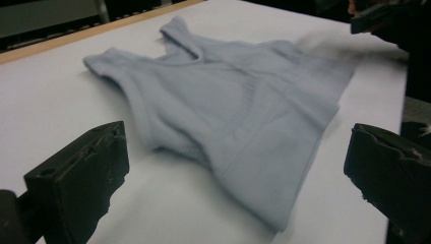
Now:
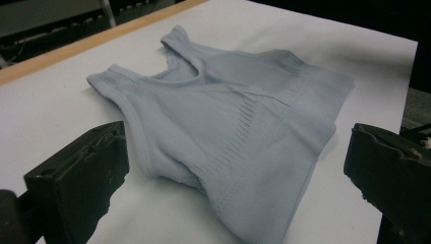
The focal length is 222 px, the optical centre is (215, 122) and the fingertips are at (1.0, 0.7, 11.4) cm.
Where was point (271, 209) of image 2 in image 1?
[277, 179]
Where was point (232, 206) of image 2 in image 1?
[237, 174]
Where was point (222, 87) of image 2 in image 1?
[223, 66]
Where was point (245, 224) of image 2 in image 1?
[250, 192]
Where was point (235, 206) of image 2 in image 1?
[240, 174]
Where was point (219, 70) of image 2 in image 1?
[218, 55]
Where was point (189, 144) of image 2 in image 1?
[191, 115]
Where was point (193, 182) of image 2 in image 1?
[195, 151]
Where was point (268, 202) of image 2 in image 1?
[274, 172]
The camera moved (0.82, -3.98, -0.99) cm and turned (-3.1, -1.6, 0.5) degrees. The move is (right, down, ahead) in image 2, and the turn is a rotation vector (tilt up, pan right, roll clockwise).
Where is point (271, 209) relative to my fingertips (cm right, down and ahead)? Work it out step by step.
Match in image 1: (277, 179)
Lens distortion: small
With the camera's turn undone = (277, 179) rotated by (3.1, 1.6, -0.5) degrees = (283, 166)
Disparity in y = 166 - 209 = -43 px
Pixels from centre = 166 - 122 = 44 px
Depth = (focal length · move down - pixels from centre · move ahead) / disparity = (222 · (-3.98) - 44 · (-0.99)) / (-43) = (-883.56 - (-43.56)) / (-43) = -840 / (-43) = 19.5 cm
Right of the camera ≈ 4.9 cm
Down from the camera ≈ 7.8 cm
Offset = (right, down, depth) - fingertips = (4.9, 7.8, 19.5) - (1.0, 0.7, 11.4) = (3.9, 7.1, 8.1) cm
If I closed now, would that point be between the fingertips? no
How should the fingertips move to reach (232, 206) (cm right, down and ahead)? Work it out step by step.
Match in image 1: (237, 174)
Lens distortion: small
With the camera's turn undone = (237, 174) rotated by (3.1, 1.6, -0.5) degrees = (243, 161)
Disparity in y = 161 - 206 = -45 px
Pixels from centre = 161 - 122 = 39 px
Depth = (focal length · move down - pixels from centre · move ahead) / disparity = (222 · (-3.98) - 39 · (-0.99)) / (-45) = (-883.56 - (-38.61)) / (-45) = -844.95 / (-45) = 18.8 cm
Right of the camera = (x - centre x) · depth / focal length = (232 - 215) · 18.8 / 222 = 1.4 cm
Down from the camera = (y - centre y) · depth / focal length = (206 - 122) · 18.8 / 222 = 7.1 cm
Offset = (right, down, depth) - fingertips = (1.4, 7.1, 18.8) - (1.0, 0.7, 11.4) = (0.4, 6.4, 7.4) cm
If I closed now, would that point be between the fingertips? no
